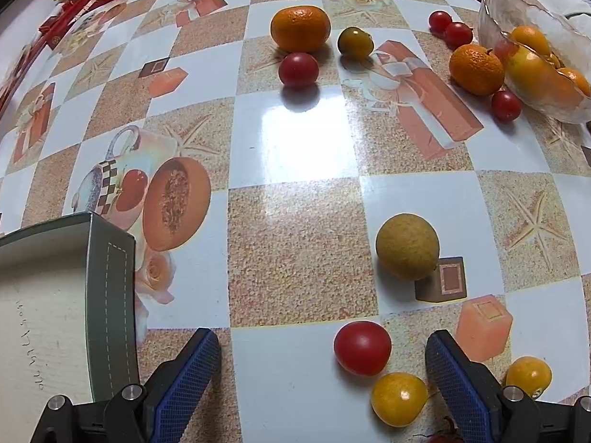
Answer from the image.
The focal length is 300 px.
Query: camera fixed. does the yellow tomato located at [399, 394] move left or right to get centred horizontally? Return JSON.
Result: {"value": "left"}
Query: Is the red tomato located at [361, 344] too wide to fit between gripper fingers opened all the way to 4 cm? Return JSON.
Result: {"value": false}
